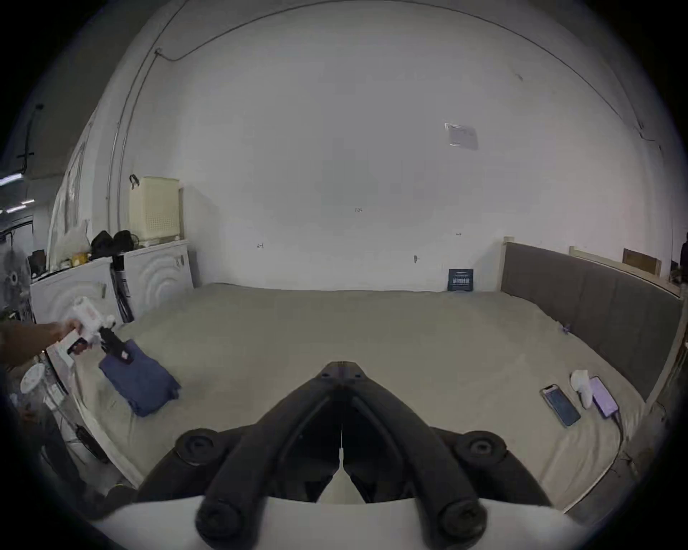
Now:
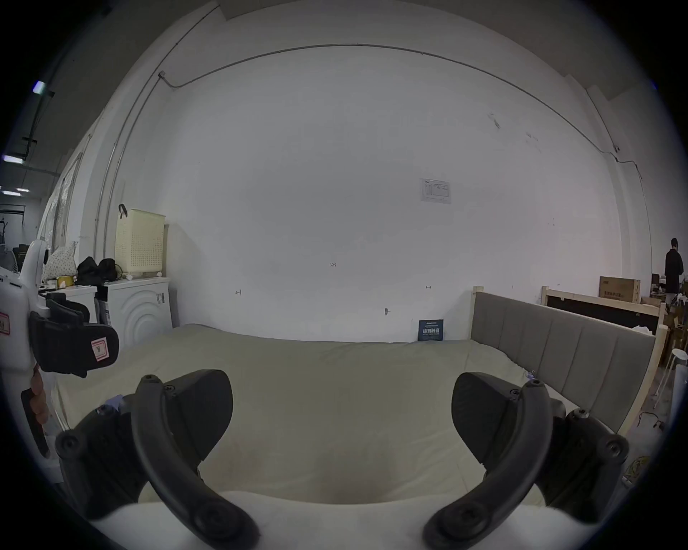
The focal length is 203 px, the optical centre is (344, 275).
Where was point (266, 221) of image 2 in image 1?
[286, 170]
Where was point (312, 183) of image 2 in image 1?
[332, 129]
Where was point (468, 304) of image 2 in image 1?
[498, 255]
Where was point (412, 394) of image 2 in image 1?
[449, 340]
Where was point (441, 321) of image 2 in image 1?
[471, 271]
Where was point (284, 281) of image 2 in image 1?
[308, 230]
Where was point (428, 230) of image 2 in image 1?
[456, 175]
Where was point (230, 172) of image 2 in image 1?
[243, 127]
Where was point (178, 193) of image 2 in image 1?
[191, 156]
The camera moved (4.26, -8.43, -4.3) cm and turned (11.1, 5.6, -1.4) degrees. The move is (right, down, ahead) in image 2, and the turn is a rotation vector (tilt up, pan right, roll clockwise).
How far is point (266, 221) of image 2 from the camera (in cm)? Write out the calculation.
Match in image 1: (286, 170)
Lens distortion: too large to triangulate
Depth ≈ 122.6 cm
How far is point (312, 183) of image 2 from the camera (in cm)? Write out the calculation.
Match in image 1: (332, 129)
Lens distortion: too large to triangulate
Depth ≈ 121.0 cm
